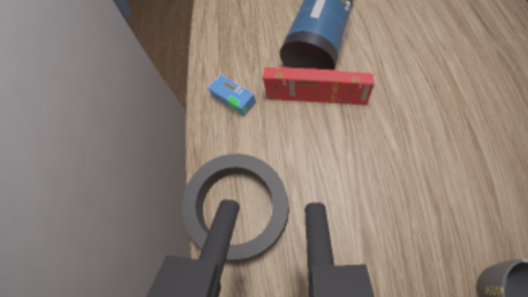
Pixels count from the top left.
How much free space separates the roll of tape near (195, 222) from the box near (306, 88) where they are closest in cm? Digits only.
7.8
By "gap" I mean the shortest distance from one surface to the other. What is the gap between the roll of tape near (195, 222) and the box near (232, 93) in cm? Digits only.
5.3
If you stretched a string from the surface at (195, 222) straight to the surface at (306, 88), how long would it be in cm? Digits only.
17.8
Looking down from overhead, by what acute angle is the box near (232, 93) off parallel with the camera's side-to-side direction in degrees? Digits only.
37
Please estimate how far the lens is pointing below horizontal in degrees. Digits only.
67
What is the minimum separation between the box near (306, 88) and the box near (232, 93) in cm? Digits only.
1.3
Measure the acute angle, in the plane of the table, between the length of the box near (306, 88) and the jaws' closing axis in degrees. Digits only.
4
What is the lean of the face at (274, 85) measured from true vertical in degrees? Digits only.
1
